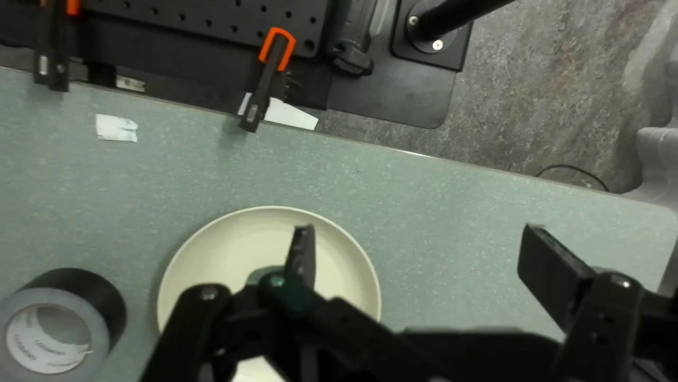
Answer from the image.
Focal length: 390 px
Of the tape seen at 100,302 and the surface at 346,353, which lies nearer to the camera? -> the surface at 346,353
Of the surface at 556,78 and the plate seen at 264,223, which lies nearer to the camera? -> the plate seen at 264,223
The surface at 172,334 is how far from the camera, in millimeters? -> around 93 millimeters
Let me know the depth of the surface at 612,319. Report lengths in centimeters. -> around 9.1 centimeters
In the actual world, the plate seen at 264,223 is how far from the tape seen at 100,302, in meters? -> around 0.191 meters
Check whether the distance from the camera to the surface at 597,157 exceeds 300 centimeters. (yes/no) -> no
